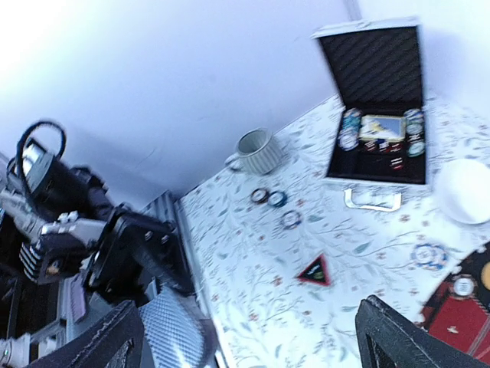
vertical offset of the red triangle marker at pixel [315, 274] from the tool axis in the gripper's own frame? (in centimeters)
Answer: down 22.4
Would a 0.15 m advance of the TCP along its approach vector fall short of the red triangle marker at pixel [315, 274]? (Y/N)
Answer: Y
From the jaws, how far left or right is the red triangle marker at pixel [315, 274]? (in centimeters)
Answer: right 11.5
